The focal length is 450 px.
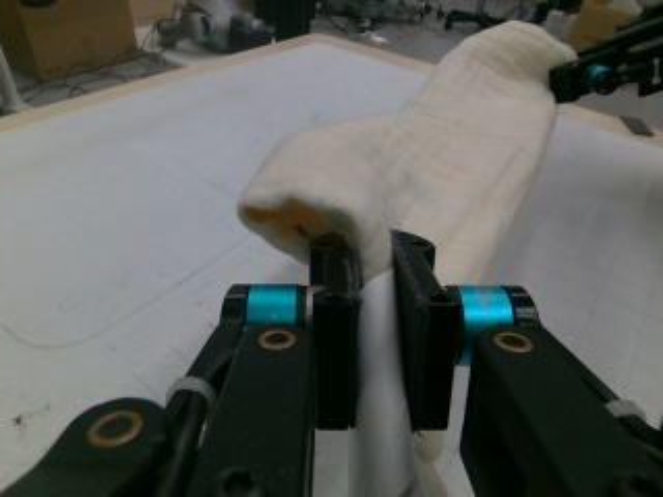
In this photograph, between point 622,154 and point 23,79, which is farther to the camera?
point 23,79

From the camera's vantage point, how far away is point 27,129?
1.132ft

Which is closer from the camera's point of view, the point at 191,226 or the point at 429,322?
the point at 429,322

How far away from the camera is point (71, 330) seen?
0.668 ft

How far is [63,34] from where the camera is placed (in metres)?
1.965

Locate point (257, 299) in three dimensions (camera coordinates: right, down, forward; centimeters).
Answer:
(-1.4, 1.0, 8.6)

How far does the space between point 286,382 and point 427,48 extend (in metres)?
3.217

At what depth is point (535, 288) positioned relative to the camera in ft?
0.828

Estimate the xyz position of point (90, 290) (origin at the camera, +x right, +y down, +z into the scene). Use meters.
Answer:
(-0.122, 0.021, 0.224)

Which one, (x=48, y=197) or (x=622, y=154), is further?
(x=622, y=154)

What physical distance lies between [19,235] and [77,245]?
3.5cm

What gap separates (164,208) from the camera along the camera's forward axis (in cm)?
28.1

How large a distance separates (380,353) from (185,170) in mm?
267

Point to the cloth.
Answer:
[423,174]

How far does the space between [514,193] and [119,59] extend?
2.505m

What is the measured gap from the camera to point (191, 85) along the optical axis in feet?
1.433

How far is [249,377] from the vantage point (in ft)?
0.204

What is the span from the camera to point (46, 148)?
326mm
